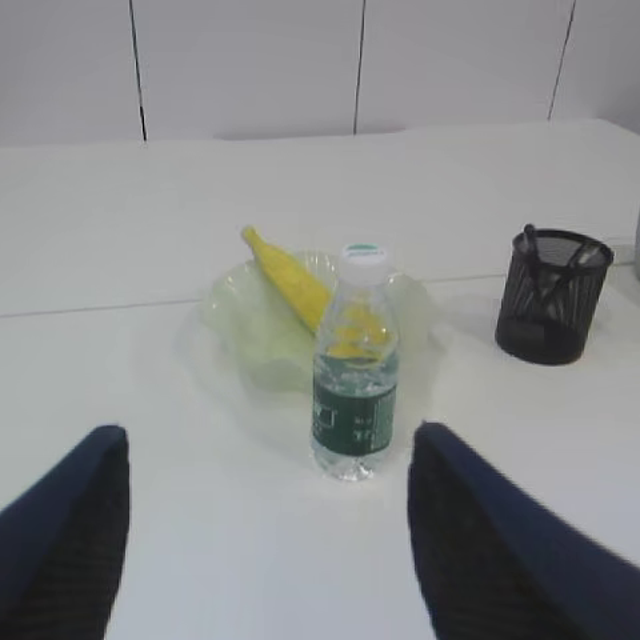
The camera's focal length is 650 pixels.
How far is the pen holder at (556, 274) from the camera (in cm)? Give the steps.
True size ≈ 12.1 cm
Edges: (541, 363), (566, 232)
Size in pixels = √((566 − 541)² + (363 − 232)²) = 133 px
Depth = focal length × true size / size in pixels = 650 × 12.1 / 133 = 59.1 cm
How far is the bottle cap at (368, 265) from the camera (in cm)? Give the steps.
True size ≈ 3.1 cm
Edges: (339, 265), (390, 265)
Size in pixels = 390 − 339 = 51 px
Depth = focal length × true size / size in pixels = 650 × 3.1 / 51 = 39.5 cm
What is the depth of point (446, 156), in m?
1.094
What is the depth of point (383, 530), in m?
0.445
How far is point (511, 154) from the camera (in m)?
1.101
